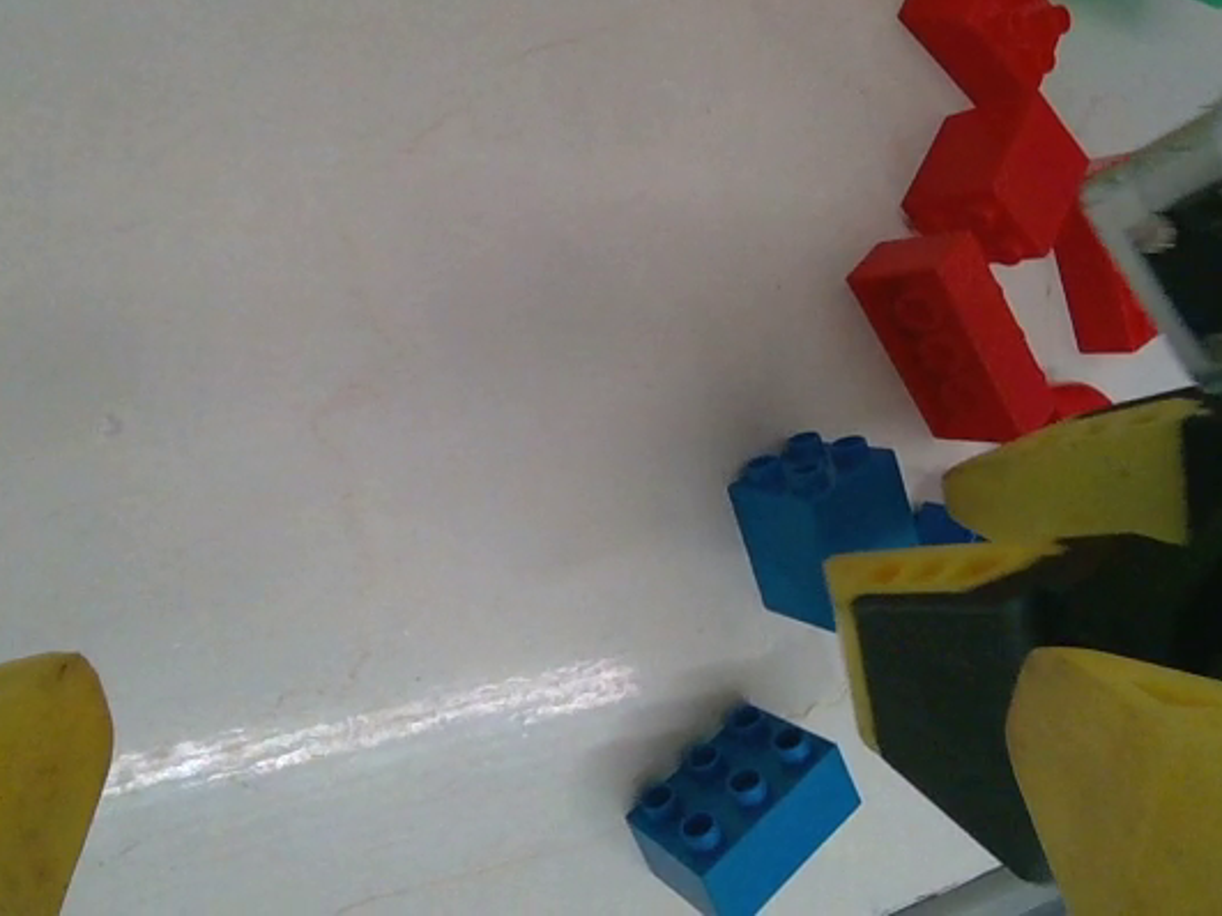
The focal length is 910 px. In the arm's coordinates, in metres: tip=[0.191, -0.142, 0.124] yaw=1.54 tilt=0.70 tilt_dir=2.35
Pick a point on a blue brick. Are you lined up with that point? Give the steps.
Blue brick: at (744, 804)
Going straight down, the gripper lands at: (289, 548)
Error right in the image ≈ 0.101 m
Error up in the image ≈ -0.067 m
Image right, in the arm's axes = (cos(yaw), sin(yaw)) = (cos(1.54), sin(1.54)) = (0.031, 1.000)
Image up, in the arm's axes = (-sin(yaw), cos(yaw)) = (-1.000, 0.031)
Move = error right × image right + error up × image up = 0.101 × (0.031, 1.000) + (-0.067) × (-1.000, 0.031) = (0.070, 0.099) m
Target = tip + move = (0.191, -0.142) + (0.070, 0.099) = (0.261, -0.043) m
Distance to move = √(0.070² + 0.099²) = 0.121 m
Lined up (within 0.02 m)? 0.121 ≥ 0.02, so no
